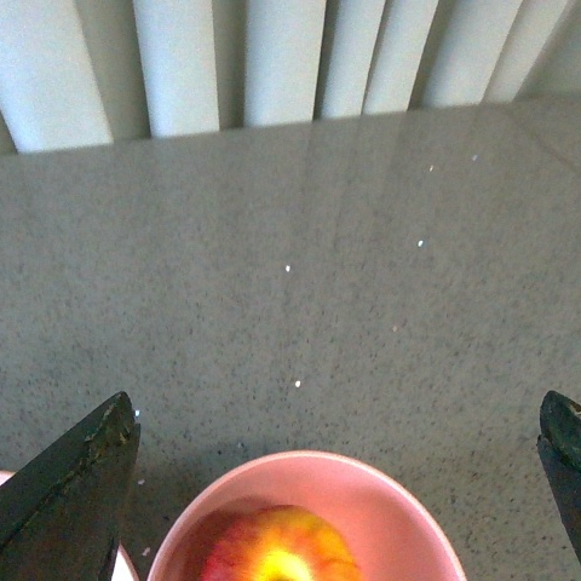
Lining my fingers up with the apple at 276,544 takes a sideways move of 1.2 cm left.
Measured from the fingertips in the gripper frame, the bowl at 397,544 lies 4.2 cm right, 13.7 cm down and 5.5 cm forward.
Measured along the approach axis, the fingertips are short of the apple at 276,544 by 4.0 cm.
